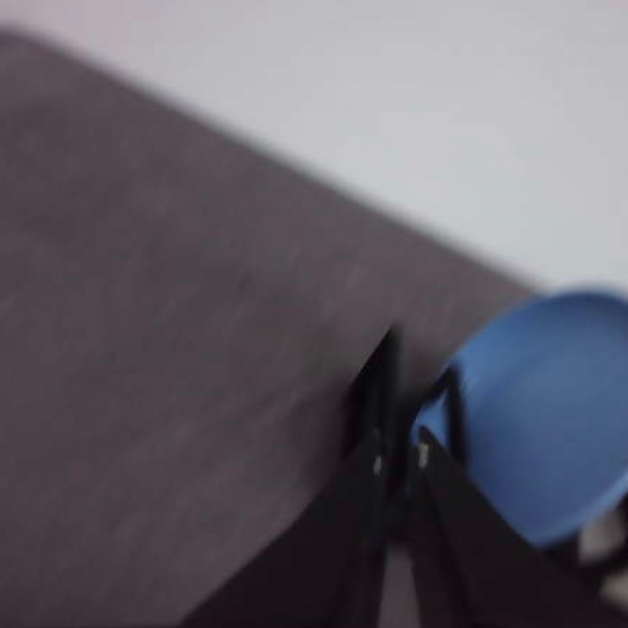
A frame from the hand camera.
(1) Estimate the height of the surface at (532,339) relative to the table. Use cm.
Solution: 16.3
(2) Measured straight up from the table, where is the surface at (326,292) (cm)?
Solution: 1.5
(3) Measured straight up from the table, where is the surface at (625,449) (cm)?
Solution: 17.4
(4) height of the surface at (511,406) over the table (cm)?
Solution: 11.8
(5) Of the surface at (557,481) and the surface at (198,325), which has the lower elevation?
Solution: surface at (198,325)
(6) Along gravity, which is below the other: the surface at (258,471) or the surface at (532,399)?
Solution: surface at (258,471)
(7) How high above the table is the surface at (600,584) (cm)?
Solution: 6.7
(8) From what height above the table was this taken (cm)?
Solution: 31.6
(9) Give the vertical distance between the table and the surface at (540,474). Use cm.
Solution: 11.9
